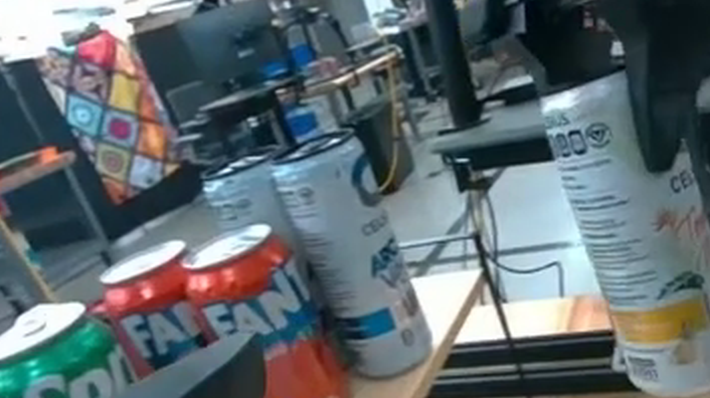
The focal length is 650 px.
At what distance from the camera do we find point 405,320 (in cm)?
41.2

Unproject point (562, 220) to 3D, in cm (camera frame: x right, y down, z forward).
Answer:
(96.6, 9.7, 294.2)

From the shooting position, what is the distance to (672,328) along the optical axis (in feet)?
0.906

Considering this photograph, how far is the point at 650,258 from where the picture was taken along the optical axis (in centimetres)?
27.3

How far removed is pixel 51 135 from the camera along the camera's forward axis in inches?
218.41

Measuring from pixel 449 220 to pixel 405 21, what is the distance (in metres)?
2.367

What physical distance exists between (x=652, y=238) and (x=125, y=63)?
6117 mm

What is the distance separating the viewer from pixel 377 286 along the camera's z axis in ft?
1.316

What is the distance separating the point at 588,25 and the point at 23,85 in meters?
5.749

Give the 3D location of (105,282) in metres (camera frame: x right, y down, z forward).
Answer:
(-0.151, 0.052, 0.417)

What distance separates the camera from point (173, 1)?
216.37 inches

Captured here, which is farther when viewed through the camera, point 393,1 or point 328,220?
point 393,1

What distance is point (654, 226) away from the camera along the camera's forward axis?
0.884 ft

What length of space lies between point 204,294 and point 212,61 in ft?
12.794

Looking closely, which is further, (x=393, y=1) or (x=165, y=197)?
(x=165, y=197)

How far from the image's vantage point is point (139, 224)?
19.391 feet

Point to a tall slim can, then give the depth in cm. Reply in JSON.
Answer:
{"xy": [644, 226], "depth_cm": 27.1}

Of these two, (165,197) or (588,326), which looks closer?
(588,326)
